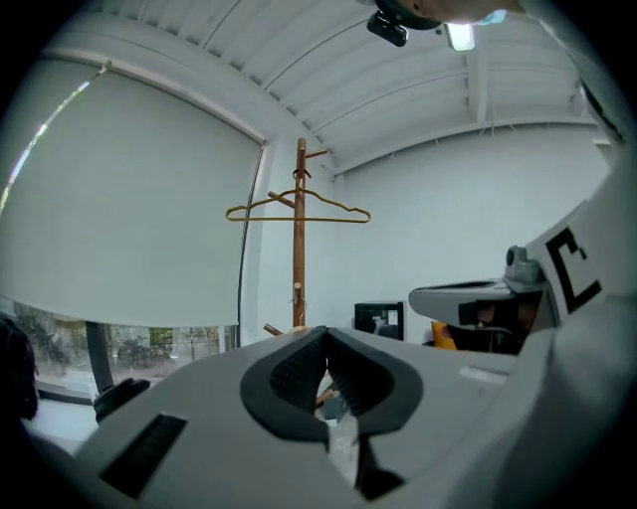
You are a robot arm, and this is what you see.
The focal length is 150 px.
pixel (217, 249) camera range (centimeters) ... 87
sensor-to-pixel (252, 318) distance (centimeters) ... 84
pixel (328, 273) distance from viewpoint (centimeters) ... 150
